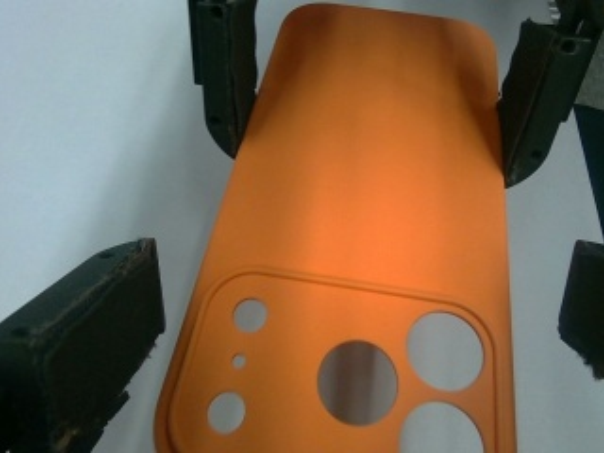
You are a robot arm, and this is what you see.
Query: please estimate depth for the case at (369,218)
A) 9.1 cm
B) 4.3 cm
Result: A)
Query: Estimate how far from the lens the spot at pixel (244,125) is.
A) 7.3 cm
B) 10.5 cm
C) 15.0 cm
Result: B)
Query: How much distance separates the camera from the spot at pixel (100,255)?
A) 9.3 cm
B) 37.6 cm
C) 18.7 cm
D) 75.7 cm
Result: A)
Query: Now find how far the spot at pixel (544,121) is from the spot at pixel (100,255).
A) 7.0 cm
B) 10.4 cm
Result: B)
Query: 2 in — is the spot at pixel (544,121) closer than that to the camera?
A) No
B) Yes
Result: A)
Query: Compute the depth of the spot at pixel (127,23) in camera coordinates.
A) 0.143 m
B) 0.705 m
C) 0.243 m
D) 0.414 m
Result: C)
